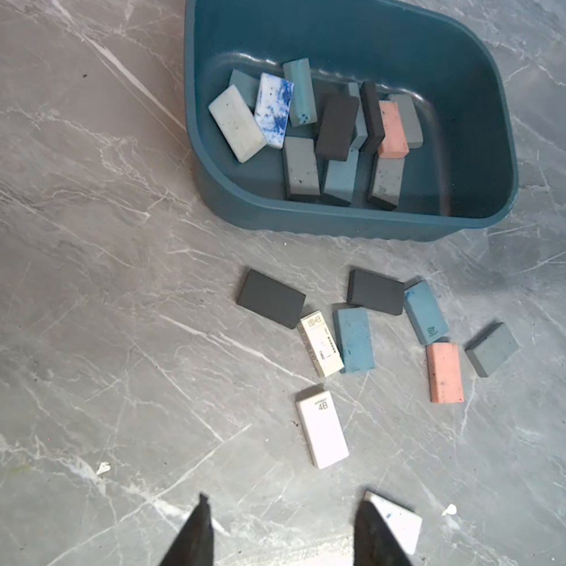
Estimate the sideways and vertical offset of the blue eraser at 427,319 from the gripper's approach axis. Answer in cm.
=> right 11.2 cm, then down 6.1 cm
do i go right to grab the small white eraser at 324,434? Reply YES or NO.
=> YES
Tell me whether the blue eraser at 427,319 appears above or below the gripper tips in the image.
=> above
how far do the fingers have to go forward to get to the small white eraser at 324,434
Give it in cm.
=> 13.6 cm
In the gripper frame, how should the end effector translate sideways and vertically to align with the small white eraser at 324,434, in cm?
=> right 2.5 cm, then down 10.5 cm
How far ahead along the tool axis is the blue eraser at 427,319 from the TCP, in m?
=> 0.208 m
